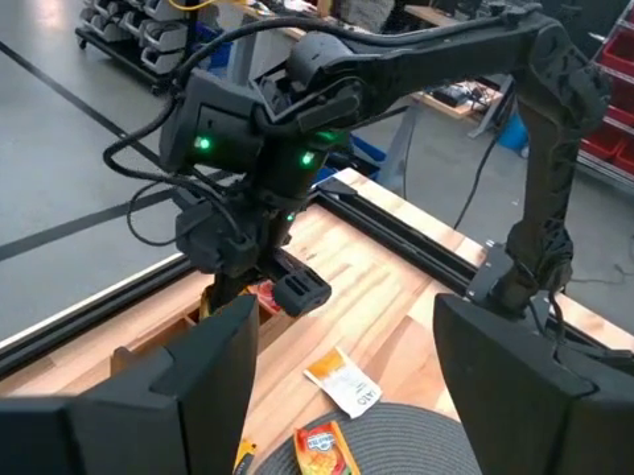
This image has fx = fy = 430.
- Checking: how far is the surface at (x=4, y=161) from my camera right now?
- About 191.8 centimeters.
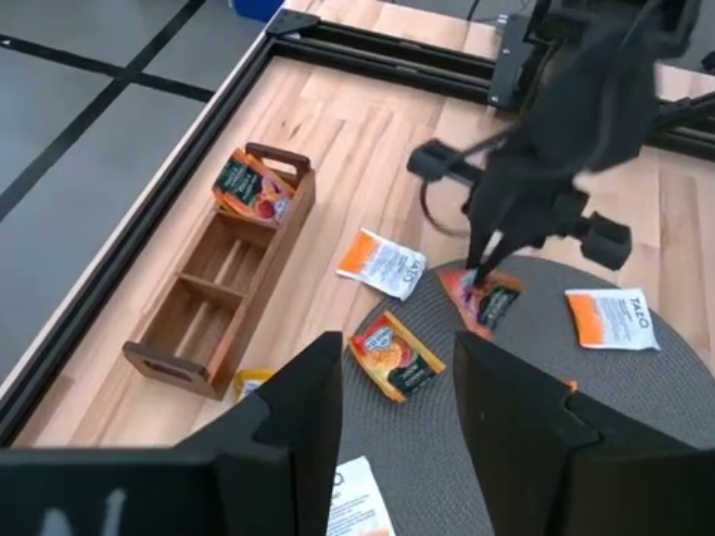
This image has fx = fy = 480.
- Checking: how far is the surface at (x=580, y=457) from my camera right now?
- About 5.6 centimeters.
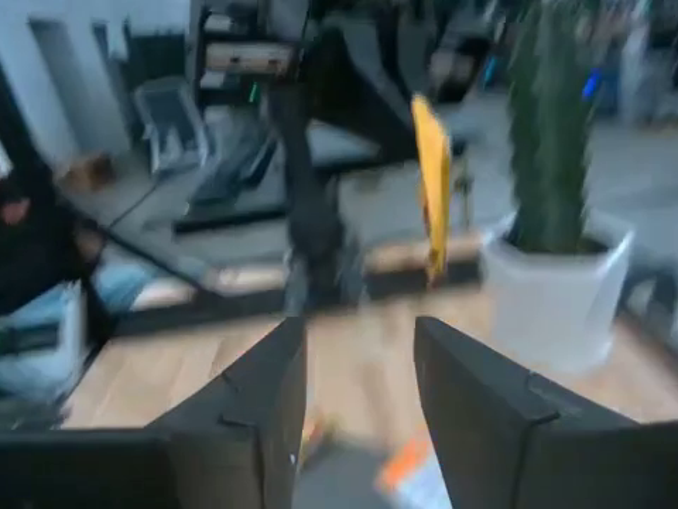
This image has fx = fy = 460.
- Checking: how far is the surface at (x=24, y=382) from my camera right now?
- About 72.9 centimeters.
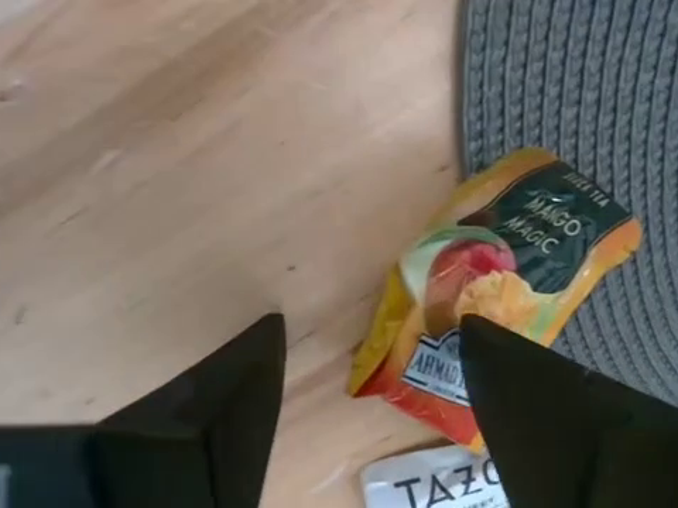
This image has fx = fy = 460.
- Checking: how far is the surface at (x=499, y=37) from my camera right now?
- About 9.5 centimeters.
